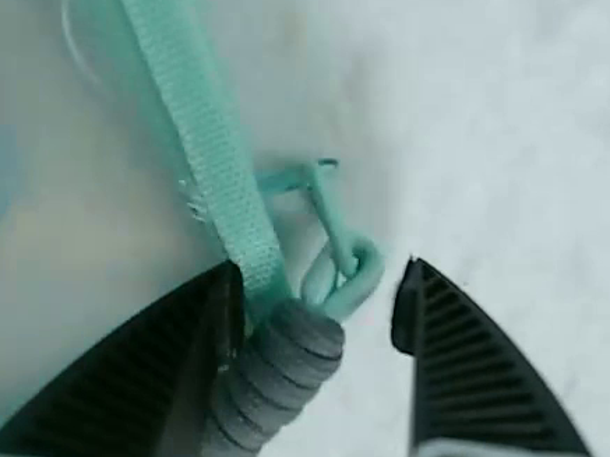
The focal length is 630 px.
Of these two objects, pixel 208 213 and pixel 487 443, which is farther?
pixel 208 213

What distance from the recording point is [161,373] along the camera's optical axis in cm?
10.0

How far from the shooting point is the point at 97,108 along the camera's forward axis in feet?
0.447

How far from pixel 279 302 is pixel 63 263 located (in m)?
0.058

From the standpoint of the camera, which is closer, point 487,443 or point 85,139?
point 487,443

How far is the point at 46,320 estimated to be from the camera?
0.160 metres

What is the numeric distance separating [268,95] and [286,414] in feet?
0.218

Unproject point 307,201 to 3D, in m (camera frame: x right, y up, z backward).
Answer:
(0.001, 0.006, -0.149)

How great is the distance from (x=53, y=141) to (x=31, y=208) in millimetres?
18

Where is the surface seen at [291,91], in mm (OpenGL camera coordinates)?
(-3, 30, -135)

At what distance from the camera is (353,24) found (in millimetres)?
129

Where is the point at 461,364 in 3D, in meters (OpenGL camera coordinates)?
(0.024, -0.021, -0.101)

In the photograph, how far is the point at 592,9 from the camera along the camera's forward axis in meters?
0.131

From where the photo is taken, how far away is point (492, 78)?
13.6cm

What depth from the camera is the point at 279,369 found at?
0.125 metres

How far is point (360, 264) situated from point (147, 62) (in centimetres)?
6.3

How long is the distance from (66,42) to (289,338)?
0.077m

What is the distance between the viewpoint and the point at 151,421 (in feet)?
0.297

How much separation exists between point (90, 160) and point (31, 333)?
0.052 meters

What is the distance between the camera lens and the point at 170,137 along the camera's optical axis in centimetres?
12.2
